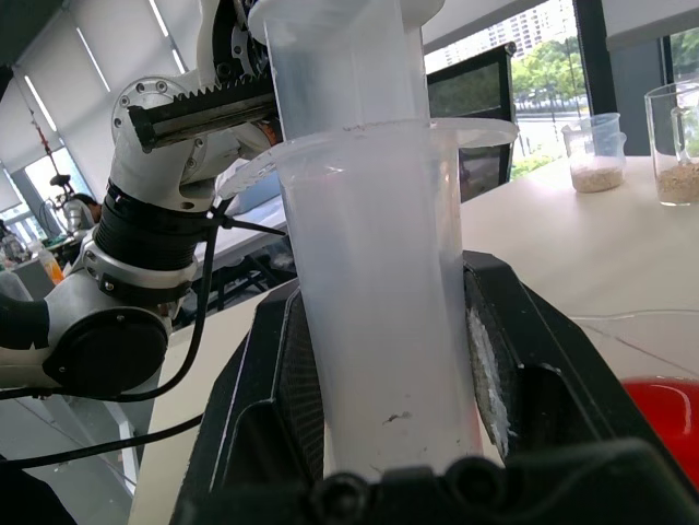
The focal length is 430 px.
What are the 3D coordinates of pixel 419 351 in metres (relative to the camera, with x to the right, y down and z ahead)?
(0.014, 0.016, 0.078)

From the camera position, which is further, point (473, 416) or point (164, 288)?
point (164, 288)

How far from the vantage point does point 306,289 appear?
8.1 cm

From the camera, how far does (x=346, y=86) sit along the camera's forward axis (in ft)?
0.255

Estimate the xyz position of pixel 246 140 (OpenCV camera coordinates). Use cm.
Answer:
(-5.2, -6.5, 23.1)

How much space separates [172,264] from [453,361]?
0.227 meters

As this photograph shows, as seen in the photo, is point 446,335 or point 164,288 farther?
point 164,288

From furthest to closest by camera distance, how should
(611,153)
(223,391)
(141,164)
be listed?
1. (611,153)
2. (141,164)
3. (223,391)

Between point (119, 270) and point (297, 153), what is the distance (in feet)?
0.701

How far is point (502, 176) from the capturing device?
0.809 metres

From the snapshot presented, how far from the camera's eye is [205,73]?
0.184 meters

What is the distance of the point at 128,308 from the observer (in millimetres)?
264

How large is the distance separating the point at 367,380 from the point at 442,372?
0.046 ft

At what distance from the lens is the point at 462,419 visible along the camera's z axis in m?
0.084

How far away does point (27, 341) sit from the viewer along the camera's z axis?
0.810 feet

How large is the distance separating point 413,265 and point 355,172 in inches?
0.73

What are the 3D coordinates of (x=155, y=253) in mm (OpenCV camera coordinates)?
(-112, -5, 256)

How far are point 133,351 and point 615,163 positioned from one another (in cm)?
57.4

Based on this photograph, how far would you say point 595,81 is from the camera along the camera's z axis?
899 mm

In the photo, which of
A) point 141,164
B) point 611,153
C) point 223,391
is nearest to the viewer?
point 223,391

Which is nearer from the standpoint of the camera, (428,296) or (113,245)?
(428,296)

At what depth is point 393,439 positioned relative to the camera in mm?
83
